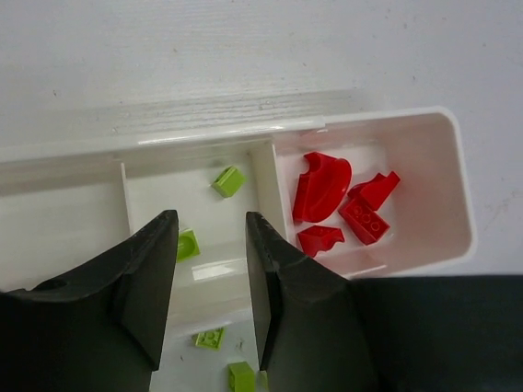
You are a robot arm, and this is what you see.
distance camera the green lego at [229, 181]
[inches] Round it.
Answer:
9in
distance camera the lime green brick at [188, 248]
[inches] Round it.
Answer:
9in
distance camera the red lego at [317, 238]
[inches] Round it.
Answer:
9in
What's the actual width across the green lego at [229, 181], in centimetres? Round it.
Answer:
2cm
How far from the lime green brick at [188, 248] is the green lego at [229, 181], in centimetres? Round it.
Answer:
5cm
